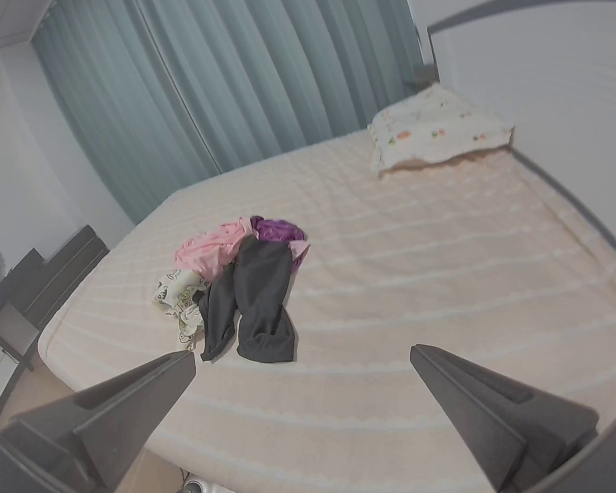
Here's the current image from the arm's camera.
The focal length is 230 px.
Checking: how far is the spot at [256, 284] from my camera right now? Answer in m. Leave out the unit. Answer: 0.480
Find the depth of the spot at [190, 258]. Answer in m. Leave out the unit. Answer: 0.532
Which one is farther, camera-wise: the spot at [196, 48] or the spot at [462, 45]? Answer: spot at [196, 48]
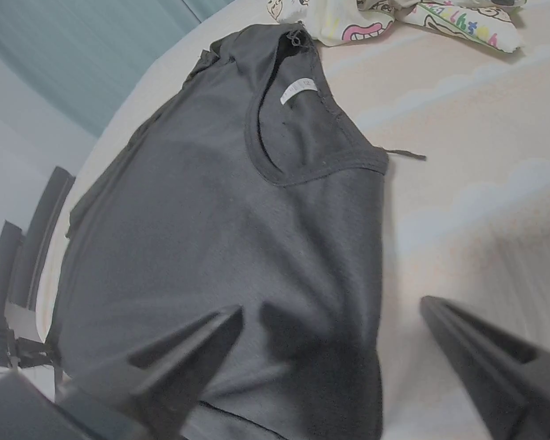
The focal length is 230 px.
Checking: how far is the spot at [169, 105] from my camera right now? Answer in m. Leave out the unit. Answer: 0.348
Find the depth of the spot at [269, 142]. Answer in m. Leave out the unit. Answer: 0.166
Which one is farther, camera-wise: the spot at [332, 303] or the spot at [342, 176]? Answer: spot at [342, 176]
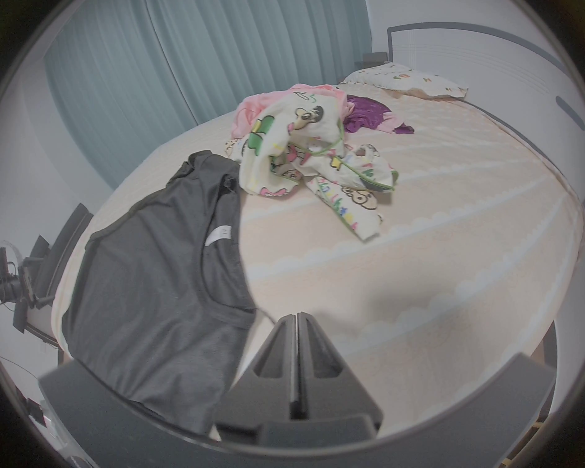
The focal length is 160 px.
Checking: how far is the spot at [308, 99] from my camera right now? Answer in m. Leave out the unit. Answer: 0.148
Find the depth of the spot at [232, 305]. Answer in m. Leave out the unit. Answer: 0.129
Which one is farther, camera-wise: the spot at [156, 306] or the spot at [426, 264]? Answer: spot at [156, 306]
